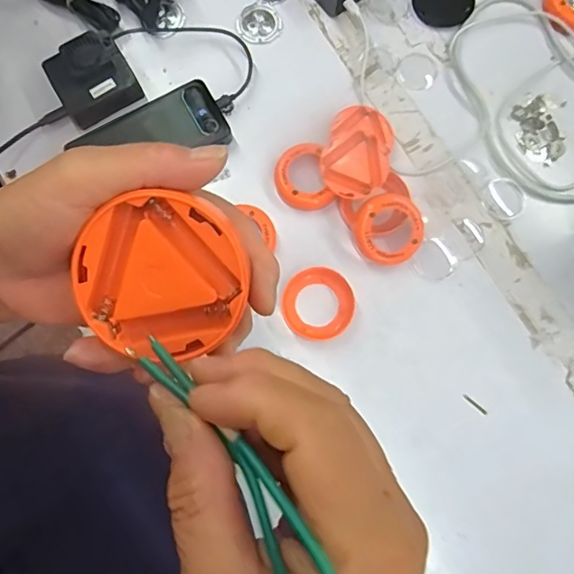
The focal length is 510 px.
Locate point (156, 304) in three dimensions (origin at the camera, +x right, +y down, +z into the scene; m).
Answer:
(-0.050, 0.006, 0.196)

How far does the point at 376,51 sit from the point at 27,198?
1.484 feet

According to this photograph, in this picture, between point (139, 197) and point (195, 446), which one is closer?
point (195, 446)

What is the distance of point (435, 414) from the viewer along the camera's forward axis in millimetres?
485

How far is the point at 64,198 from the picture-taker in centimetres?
18.0

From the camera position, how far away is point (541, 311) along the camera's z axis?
495 mm

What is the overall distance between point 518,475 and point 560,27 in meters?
0.46

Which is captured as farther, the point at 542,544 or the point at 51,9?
the point at 51,9

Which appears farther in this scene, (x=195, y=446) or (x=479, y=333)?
(x=479, y=333)

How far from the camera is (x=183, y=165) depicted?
187 millimetres

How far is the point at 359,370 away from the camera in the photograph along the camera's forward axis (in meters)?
0.48

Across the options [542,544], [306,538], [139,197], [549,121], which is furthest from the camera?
[549,121]

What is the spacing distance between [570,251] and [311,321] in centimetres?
26.4

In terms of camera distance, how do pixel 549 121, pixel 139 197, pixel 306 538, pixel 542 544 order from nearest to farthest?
1. pixel 306 538
2. pixel 139 197
3. pixel 542 544
4. pixel 549 121

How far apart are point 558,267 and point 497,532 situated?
0.816 ft

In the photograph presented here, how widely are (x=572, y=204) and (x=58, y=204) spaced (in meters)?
0.50

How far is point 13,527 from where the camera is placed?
21.4 centimetres

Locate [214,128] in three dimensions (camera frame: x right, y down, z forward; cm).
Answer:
(-7.2, -15.9, 49.4)

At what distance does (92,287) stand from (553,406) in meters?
0.44

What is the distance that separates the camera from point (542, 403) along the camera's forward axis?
1.587 feet

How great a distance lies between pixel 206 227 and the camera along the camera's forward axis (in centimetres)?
18.8

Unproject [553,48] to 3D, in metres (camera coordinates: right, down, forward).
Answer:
(0.286, -0.257, 0.531)

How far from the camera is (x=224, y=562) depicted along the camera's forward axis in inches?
5.90
